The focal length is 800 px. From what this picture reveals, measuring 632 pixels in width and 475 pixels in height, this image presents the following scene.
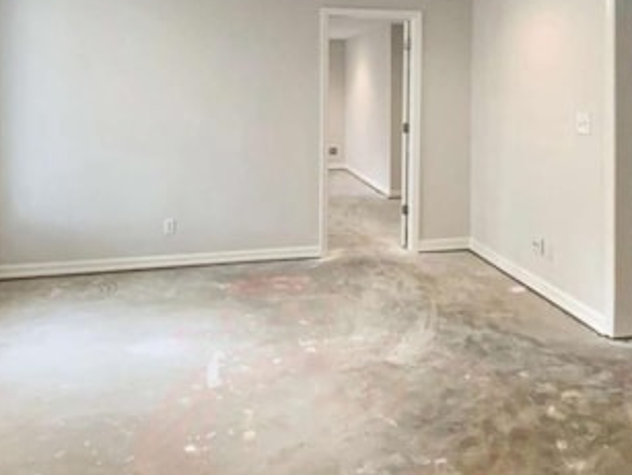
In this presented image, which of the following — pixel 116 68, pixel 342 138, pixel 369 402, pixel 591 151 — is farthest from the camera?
pixel 342 138

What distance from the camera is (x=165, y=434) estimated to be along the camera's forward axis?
3.34 metres

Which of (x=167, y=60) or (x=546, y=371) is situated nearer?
(x=546, y=371)

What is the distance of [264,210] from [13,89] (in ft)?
7.06

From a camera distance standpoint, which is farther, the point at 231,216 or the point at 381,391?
the point at 231,216

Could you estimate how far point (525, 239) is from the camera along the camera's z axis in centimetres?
605

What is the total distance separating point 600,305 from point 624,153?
0.93m

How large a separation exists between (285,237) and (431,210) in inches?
53.0

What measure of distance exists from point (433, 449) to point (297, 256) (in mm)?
3969

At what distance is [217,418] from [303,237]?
362 cm

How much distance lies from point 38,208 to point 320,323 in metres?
2.73

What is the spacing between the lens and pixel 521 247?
6.13 meters

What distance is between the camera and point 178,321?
5110 mm

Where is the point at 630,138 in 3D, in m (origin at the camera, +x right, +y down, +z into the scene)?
(1.83, -0.57, 4.64)

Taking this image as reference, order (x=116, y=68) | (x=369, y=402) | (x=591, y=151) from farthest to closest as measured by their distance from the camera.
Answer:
(x=116, y=68) → (x=591, y=151) → (x=369, y=402)

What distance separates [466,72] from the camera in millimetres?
7189

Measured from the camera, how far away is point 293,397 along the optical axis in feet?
12.3

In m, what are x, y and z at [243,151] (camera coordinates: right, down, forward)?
(-0.60, -0.71, 6.82)

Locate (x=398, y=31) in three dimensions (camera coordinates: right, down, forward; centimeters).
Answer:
(112, -274, 1098)

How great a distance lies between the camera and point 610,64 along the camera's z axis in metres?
4.67

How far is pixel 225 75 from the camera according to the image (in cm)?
671

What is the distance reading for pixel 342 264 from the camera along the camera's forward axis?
22.2ft

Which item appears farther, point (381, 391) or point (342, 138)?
point (342, 138)
